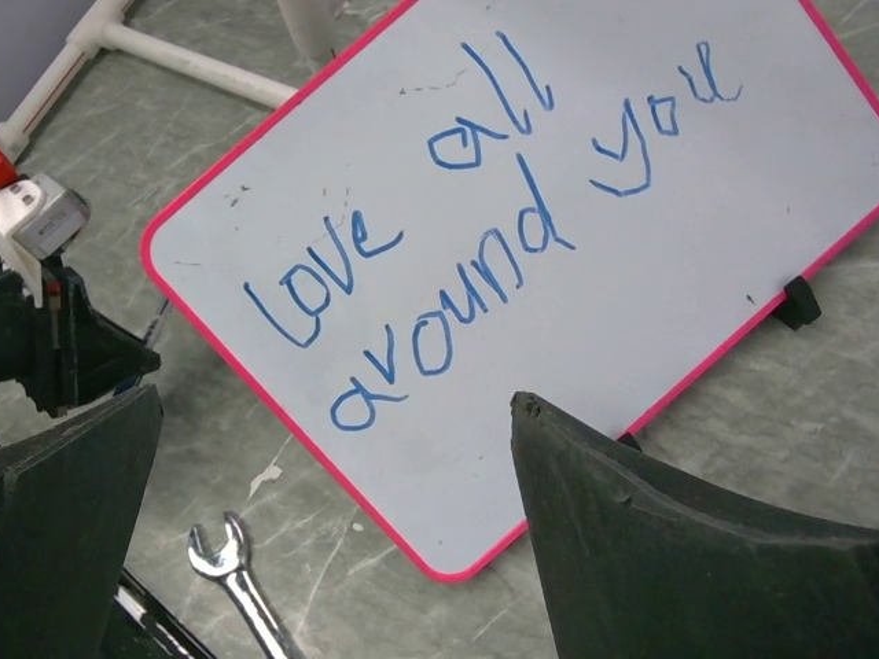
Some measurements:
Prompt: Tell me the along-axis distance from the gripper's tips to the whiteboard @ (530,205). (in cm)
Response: Looks like 21.2 centimeters.

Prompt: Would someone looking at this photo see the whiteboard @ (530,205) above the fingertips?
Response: Yes.

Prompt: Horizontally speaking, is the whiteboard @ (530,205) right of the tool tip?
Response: yes

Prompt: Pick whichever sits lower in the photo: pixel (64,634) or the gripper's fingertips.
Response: In the photo, pixel (64,634) appears lower than the gripper's fingertips.

